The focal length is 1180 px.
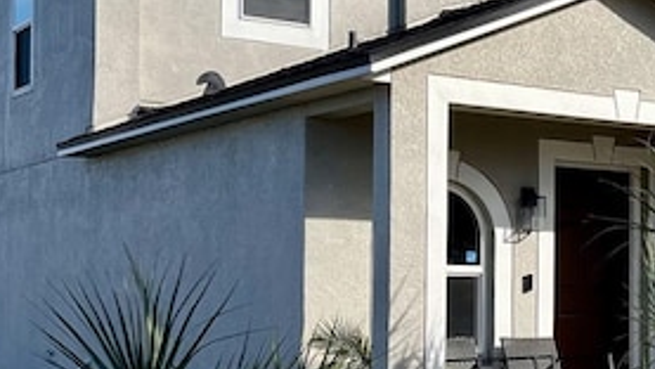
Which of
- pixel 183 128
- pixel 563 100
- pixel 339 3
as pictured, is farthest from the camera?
pixel 339 3

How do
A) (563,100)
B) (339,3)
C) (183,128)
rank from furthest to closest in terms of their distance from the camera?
(339,3) > (183,128) > (563,100)

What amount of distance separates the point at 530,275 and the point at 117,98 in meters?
4.80

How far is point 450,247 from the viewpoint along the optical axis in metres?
10.5

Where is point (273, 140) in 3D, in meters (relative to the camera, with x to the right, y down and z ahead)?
(-0.44, -0.36, 9.84)

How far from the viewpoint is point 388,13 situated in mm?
13830

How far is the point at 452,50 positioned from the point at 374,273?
67.3 inches

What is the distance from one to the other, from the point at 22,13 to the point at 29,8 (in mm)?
265

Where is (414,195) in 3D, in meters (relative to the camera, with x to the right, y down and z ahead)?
(0.62, 0.08, 8.39)

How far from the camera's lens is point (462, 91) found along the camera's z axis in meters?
8.67

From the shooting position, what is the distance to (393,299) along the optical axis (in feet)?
27.1

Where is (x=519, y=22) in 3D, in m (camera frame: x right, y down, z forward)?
(1.43, -1.21, 8.80)

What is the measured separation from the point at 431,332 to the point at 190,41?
5770mm

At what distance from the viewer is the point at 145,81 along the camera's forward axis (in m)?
12.8

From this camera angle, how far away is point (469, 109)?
9007 mm

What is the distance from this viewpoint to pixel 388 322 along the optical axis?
8237 millimetres

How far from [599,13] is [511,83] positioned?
1.03 metres

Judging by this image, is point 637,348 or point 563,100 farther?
point 637,348

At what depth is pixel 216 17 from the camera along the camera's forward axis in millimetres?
13149

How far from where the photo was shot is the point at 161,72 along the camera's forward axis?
12909mm

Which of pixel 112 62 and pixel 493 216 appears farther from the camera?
pixel 112 62

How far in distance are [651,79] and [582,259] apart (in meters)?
2.38

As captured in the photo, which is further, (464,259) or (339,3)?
(339,3)
